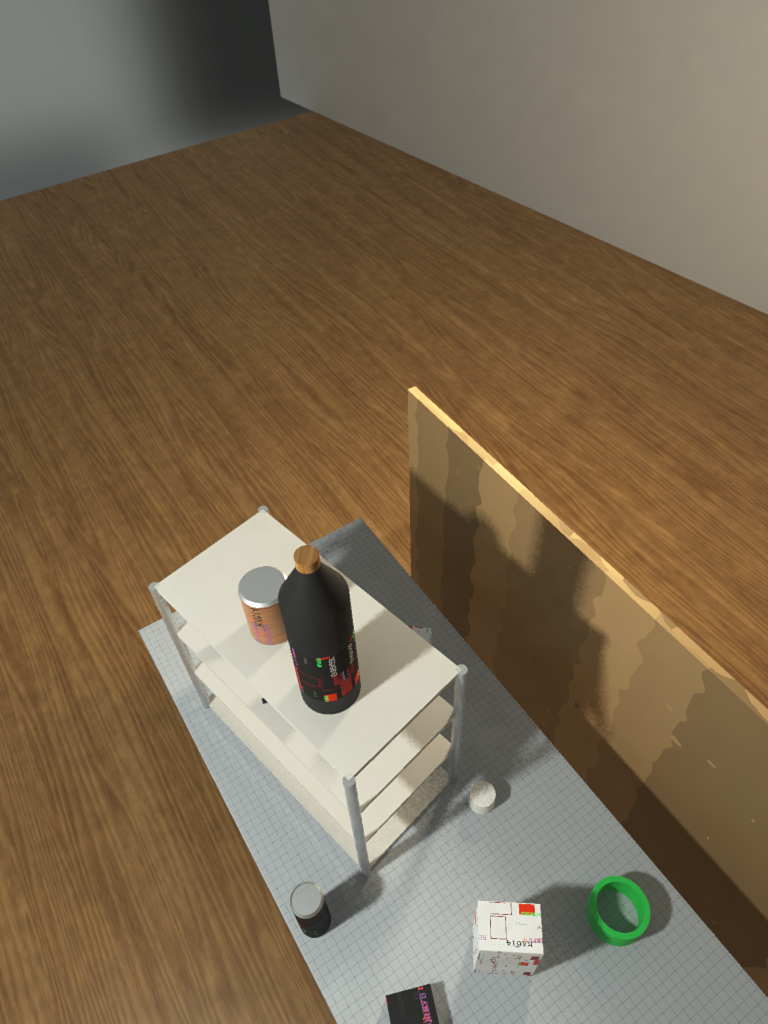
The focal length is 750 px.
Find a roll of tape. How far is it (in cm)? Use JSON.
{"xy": [633, 896], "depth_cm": 125.5}
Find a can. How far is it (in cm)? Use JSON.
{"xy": [310, 909], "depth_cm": 115.9}
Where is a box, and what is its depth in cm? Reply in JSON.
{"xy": [507, 938], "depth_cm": 110.0}
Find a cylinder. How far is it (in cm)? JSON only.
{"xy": [481, 797], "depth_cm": 135.7}
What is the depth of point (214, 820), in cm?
202.3
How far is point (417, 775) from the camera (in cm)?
128.1
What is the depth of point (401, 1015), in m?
1.152
